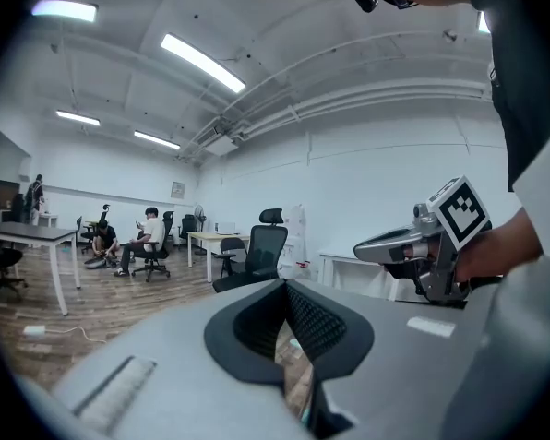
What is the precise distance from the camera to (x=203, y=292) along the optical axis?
1723 mm

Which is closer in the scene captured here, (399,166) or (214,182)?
(399,166)

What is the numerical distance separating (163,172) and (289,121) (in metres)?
4.174

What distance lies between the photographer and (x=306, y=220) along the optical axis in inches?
83.94

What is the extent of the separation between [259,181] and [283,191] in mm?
660

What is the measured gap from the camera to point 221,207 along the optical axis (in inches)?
139.03

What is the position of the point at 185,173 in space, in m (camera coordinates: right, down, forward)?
(-3.110, -1.580, 4.285)

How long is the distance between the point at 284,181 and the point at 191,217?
361.7 centimetres

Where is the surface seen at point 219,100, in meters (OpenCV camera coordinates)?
(-1.074, -2.228, 2.020)

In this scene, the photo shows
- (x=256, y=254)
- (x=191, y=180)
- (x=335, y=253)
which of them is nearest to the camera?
(x=335, y=253)

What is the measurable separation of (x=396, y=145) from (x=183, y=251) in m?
5.320

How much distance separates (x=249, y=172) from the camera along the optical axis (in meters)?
2.981

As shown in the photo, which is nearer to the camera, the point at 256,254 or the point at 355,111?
the point at 256,254

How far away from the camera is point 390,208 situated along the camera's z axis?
1.437m

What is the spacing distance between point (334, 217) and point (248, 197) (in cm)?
181.9

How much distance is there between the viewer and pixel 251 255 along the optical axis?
1.543 metres

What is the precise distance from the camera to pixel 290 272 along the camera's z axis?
1.908 meters

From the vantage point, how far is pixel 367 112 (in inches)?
61.60

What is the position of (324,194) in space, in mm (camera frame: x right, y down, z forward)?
(735, -385, 1980)

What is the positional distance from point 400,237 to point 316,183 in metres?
2.051

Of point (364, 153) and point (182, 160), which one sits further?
point (182, 160)

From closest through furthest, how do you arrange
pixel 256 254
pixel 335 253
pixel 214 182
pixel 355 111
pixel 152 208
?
1. pixel 335 253
2. pixel 256 254
3. pixel 355 111
4. pixel 152 208
5. pixel 214 182

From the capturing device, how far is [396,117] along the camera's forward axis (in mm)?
1315
